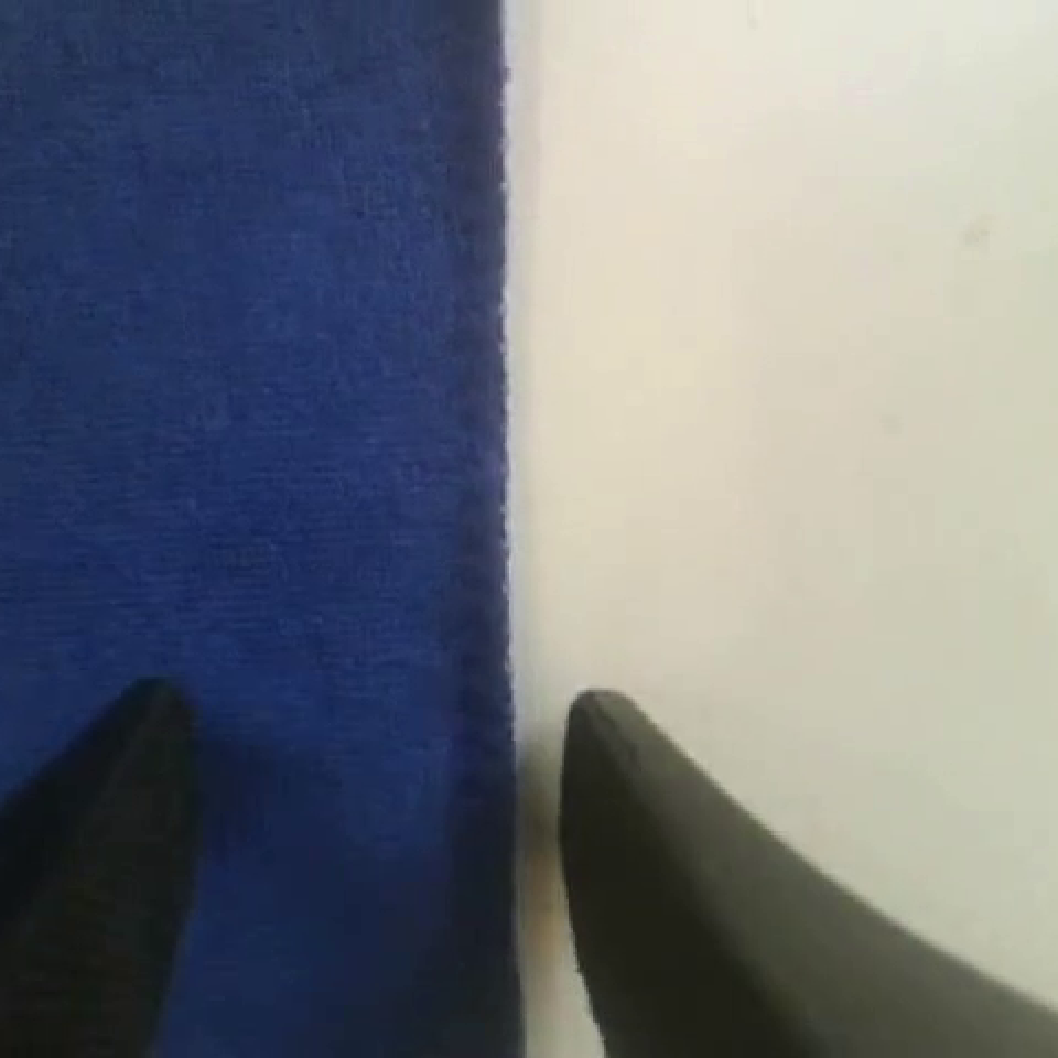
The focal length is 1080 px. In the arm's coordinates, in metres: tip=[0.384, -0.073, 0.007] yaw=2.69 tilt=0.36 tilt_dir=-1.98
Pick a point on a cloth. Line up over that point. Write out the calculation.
Cloth: pixel (69, 397)
Going straight down, the gripper lands at: (371, 766)
Error right in the picture ≈ -0.035 m
Error up in the picture ≈ 0.041 m
Picture right, in the arm's axes = (cos(yaw), sin(yaw)) = (cos(2.69), sin(2.69)) = (-0.900, 0.436)
Picture up, in the arm's axes = (-sin(yaw), cos(yaw)) = (-0.436, -0.900)
Move = error right × picture right + error up × picture up = -0.035 × (-0.900, 0.436) + 0.041 × (-0.436, -0.900) = (0.014, -0.052) m
Goal = tip + move = (0.384, -0.073) + (0.014, -0.052) = (0.398, -0.125) m
Length of the move = √(0.014² + (-0.052)²) = 0.054 m
Lined up before the move (within 0.02 m)? 0.054 ≥ 0.02, so no
